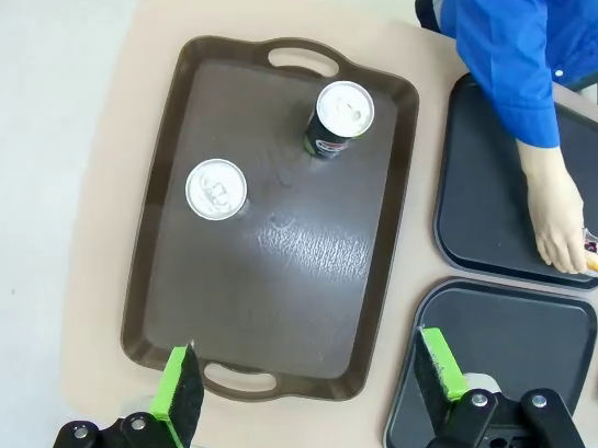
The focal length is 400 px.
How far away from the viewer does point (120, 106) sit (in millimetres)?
439

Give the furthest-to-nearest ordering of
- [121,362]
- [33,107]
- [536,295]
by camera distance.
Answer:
[33,107], [536,295], [121,362]

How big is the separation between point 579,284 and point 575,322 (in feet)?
0.194

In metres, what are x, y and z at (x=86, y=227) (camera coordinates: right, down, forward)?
(-0.257, 0.004, 0.434)

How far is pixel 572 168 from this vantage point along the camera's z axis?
0.491m

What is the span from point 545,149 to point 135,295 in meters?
0.507

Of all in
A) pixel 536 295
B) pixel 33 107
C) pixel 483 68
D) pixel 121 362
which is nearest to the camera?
pixel 483 68

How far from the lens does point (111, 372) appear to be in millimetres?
433

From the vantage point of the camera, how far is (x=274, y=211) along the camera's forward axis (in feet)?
1.480

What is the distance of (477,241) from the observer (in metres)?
0.475

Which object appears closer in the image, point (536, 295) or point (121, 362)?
point (121, 362)

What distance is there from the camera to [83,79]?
1.065 metres

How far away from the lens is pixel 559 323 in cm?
48.7

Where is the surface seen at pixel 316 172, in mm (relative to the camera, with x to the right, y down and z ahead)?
(20, -59, 455)

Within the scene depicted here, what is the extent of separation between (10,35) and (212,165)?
1350mm

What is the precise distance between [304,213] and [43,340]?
41.81 inches

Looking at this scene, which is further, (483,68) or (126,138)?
(126,138)

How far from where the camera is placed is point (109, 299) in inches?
17.11

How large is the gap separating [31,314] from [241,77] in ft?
3.511

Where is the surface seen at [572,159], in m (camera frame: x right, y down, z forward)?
(0.409, -0.097, 0.492)

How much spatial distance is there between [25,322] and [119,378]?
88.4cm

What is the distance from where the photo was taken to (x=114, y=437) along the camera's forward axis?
0.290ft

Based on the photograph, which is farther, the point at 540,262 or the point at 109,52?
the point at 109,52
